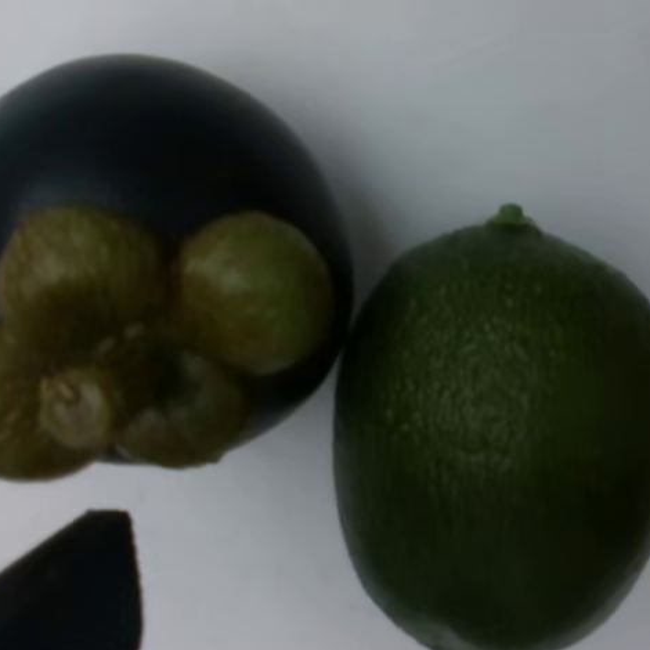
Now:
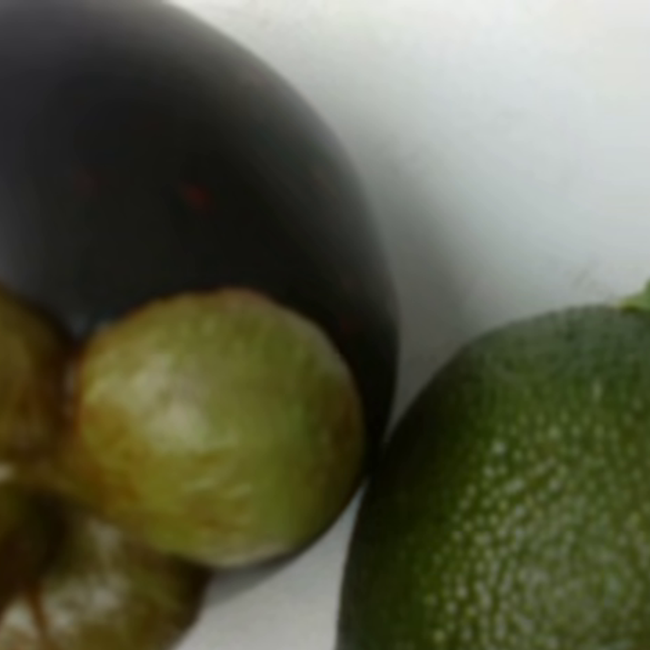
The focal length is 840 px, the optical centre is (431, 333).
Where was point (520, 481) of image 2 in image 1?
[426, 317]
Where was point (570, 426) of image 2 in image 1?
[451, 284]
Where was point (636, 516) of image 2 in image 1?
[488, 324]
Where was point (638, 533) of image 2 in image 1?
[489, 332]
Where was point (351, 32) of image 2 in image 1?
[306, 68]
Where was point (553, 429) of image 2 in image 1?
[442, 287]
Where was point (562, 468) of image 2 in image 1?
[447, 306]
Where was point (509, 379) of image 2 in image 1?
[418, 267]
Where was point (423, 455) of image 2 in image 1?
[371, 320]
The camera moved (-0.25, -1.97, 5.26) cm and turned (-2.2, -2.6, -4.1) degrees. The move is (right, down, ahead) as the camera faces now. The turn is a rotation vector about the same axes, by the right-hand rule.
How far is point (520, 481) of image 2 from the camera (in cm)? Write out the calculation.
Same point in image 1: (426, 317)
Lens distortion: small
Corrected for the turn = (426, 317) rotated by (2.2, 2.6, 4.1) degrees = (466, 286)
Shift in y = 286 - 481 = -195 px
Pixels from centre = 286 - 333 = -47 px
Depth = (focal length * move down - pixels from centre * move ahead) / shift = (840 * (-1.97) - (-47) * 5.26) / (-195) = (-1654.8 - (-247.22)) / (-195) = -1407.58 / (-195) = 7.2 cm
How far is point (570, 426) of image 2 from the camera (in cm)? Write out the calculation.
Same point in image 1: (451, 284)
Lens distortion: small
Corrected for the turn = (451, 284) rotated by (2.2, 2.6, 4.1) degrees = (494, 254)
Shift in y = 254 - 426 = -172 px
Pixels from centre = 254 - 333 = -79 px
Depth = (focal length * move down - pixels from centre * move ahead) / shift = (840 * (-1.97) - (-79) * 5.26) / (-172) = (-1654.8 - (-415.54)) / (-172) = -1239.26 / (-172) = 7.2 cm
